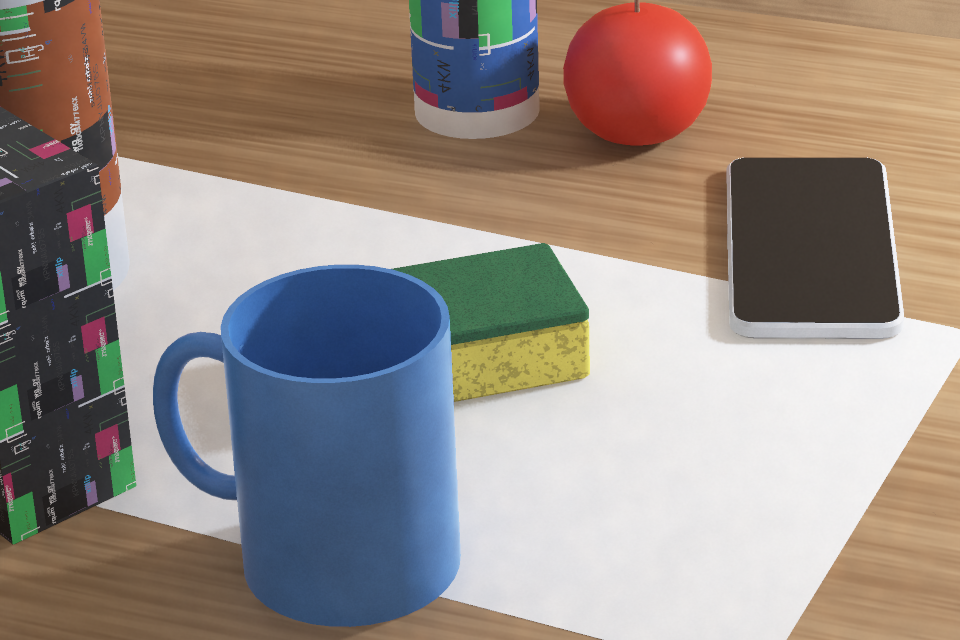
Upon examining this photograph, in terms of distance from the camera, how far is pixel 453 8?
137.2 cm

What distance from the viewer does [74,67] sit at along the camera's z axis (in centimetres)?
122.2

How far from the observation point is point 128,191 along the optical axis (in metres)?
1.372

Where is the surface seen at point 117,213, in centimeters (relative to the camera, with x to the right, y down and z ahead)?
(-16.8, -4.9, 128.1)

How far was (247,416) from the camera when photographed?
103.1 centimetres

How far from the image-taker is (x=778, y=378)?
1.204 meters

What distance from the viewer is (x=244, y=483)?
1.054 m

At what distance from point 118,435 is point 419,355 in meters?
0.172

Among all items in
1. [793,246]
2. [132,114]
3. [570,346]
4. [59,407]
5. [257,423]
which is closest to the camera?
[257,423]

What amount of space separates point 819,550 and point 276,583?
215 millimetres

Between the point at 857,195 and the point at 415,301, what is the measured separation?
0.333 m

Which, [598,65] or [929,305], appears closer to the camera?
[929,305]

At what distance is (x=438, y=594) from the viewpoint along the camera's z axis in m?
1.077

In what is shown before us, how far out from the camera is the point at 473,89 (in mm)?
1394

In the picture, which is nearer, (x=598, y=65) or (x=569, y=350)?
(x=569, y=350)

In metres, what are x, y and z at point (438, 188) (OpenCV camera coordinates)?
(-0.020, -0.065, 1.364)

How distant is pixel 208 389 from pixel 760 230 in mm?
276
